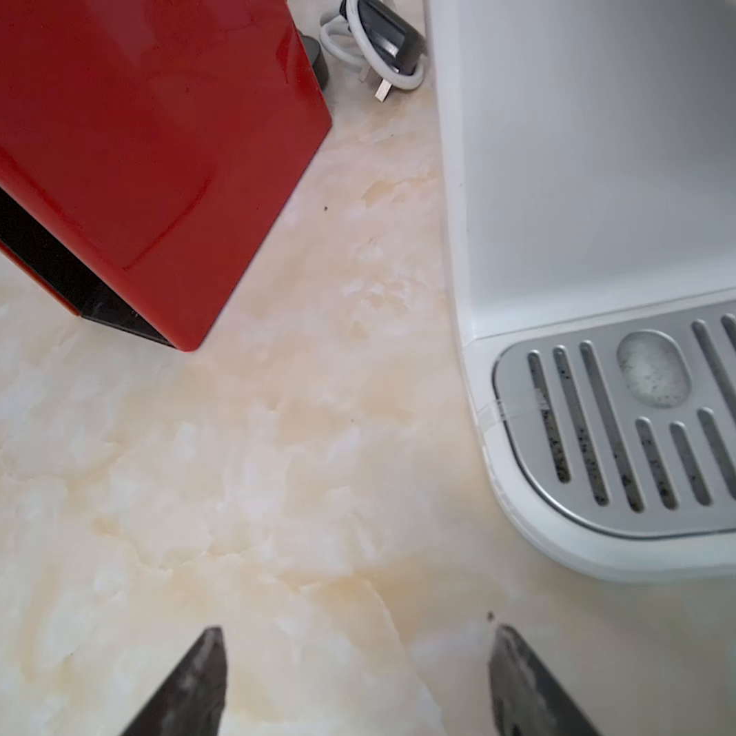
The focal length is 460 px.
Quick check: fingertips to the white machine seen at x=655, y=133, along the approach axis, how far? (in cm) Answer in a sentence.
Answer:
For the fingertips to be even with the white machine seen at x=655, y=133, the arm must advance 9 cm.
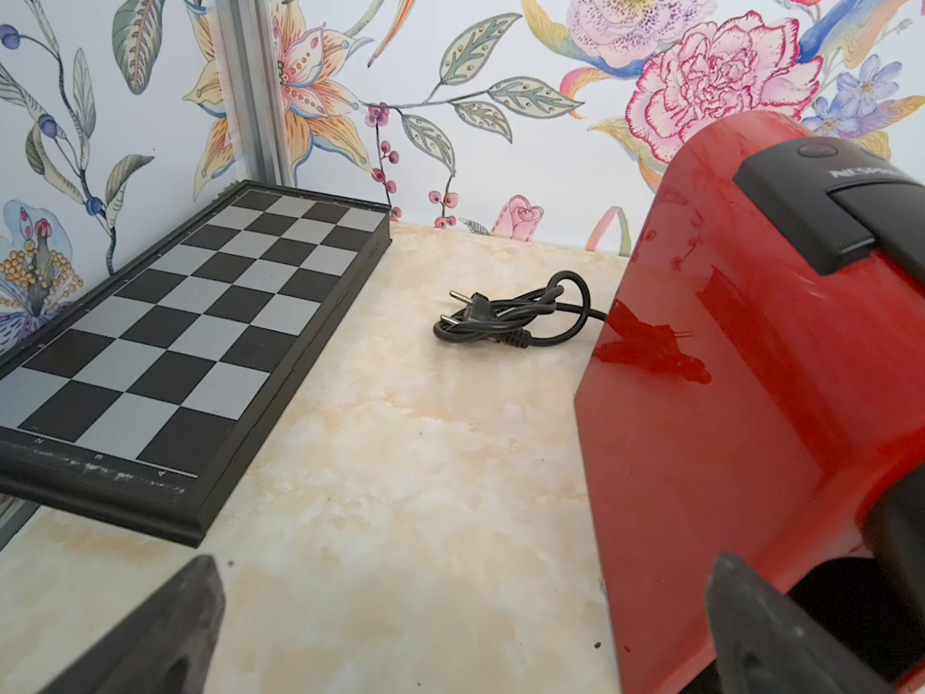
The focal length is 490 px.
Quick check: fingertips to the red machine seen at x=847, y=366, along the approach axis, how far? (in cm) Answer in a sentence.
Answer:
For the fingertips to be even with the red machine seen at x=847, y=366, the arm must advance 5 cm.
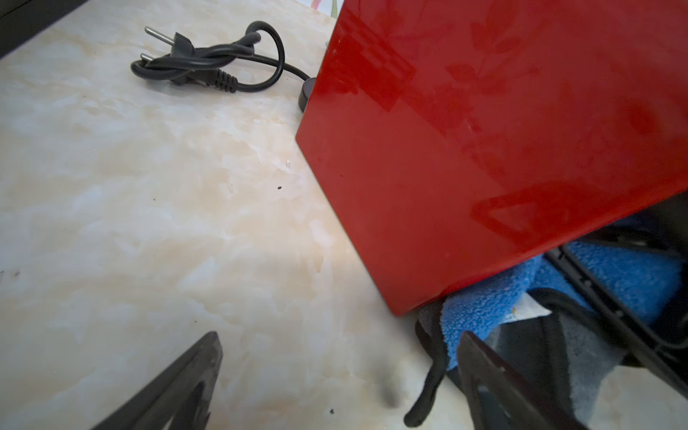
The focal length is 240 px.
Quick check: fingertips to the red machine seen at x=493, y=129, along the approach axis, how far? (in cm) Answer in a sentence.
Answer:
For the fingertips to be even with the red machine seen at x=493, y=129, the arm must advance 4 cm.
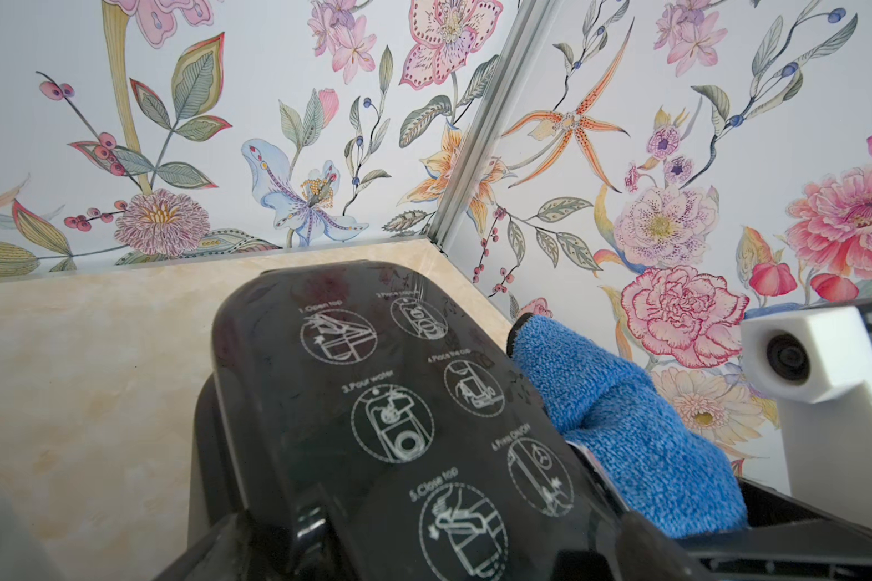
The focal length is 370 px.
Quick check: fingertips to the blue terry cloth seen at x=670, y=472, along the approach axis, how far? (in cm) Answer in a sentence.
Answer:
For the fingertips to be even with the blue terry cloth seen at x=670, y=472, the arm must advance 3 cm.
